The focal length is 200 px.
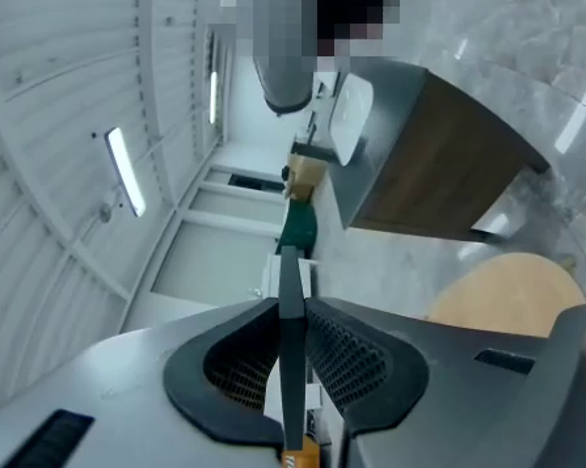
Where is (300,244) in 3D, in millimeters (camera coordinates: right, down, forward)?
(138, 186, 3490)

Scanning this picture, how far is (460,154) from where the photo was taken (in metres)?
0.42

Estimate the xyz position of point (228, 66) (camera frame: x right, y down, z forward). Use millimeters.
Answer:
(-1505, -3858, 3470)

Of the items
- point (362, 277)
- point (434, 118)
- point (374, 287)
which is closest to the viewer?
point (434, 118)

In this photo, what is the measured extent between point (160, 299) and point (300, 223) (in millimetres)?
2579

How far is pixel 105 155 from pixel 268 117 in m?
3.97

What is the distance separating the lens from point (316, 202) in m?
3.79

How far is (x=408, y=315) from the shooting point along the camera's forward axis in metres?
1.21

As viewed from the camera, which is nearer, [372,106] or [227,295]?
[372,106]

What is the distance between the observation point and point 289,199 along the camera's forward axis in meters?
3.82

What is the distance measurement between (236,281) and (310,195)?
222.0 cm

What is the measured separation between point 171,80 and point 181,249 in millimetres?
3001

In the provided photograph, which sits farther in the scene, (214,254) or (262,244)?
(262,244)

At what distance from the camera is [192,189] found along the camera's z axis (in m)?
4.12

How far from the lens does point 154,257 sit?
307.9 cm

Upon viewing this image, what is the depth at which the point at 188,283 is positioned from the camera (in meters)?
3.06

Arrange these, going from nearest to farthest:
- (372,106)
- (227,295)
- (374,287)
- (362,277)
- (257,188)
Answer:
(372,106), (374,287), (362,277), (227,295), (257,188)

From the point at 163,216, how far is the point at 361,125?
3.87m

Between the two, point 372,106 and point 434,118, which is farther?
point 372,106

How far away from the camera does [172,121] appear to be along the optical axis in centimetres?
285.5

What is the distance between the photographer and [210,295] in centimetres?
303.8

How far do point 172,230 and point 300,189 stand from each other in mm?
2656

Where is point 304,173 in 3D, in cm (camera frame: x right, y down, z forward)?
(22.1, -109.7, 349.0)
